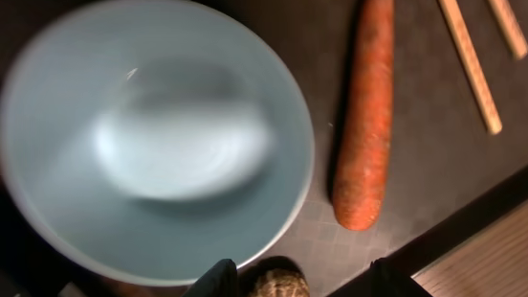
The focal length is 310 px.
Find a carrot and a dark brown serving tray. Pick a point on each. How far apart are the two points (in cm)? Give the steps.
Carrot: pixel (358, 193), depth: about 16.5 cm
Dark brown serving tray: pixel (467, 173), depth: about 20.4 cm
Gap across the image: about 7.9 cm
Depth gap = 20.4 - 16.5 = 3.9 cm
Distance = sqrt(gap across the image^2 + depth gap^2) = sqrt(7.9^2 + 3.9^2) = 8.8 cm
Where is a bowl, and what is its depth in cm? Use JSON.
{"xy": [156, 129], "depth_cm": 16.8}
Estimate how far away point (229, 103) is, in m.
0.171
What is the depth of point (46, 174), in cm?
13.6
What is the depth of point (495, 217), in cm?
20.1
